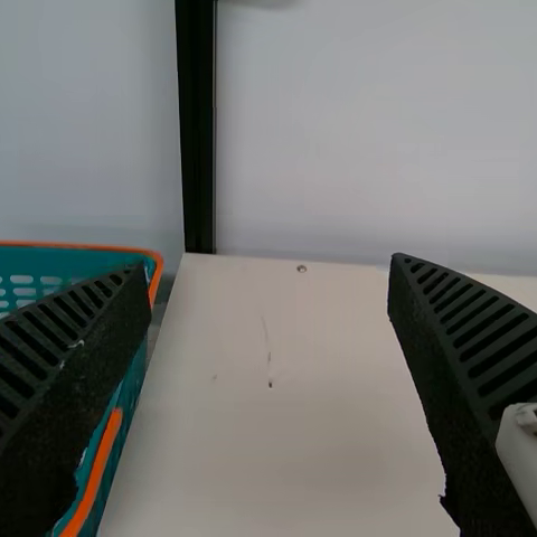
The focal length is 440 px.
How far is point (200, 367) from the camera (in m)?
0.487
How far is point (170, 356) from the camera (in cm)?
49.5
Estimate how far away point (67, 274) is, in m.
0.586
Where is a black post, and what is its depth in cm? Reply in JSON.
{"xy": [196, 17], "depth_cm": 48.9}
